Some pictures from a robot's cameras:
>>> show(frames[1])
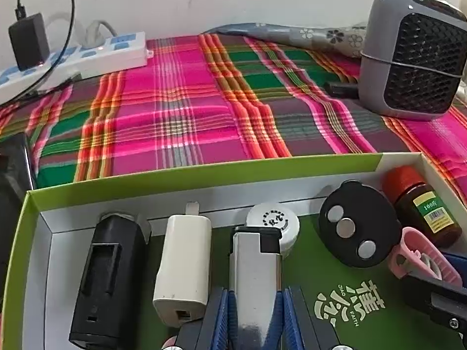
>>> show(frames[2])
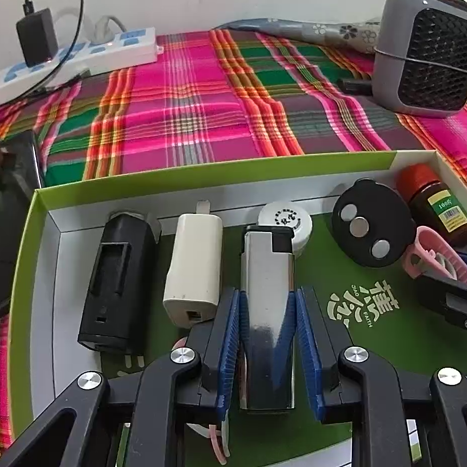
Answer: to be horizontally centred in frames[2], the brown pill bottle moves left.
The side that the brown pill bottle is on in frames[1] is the right.
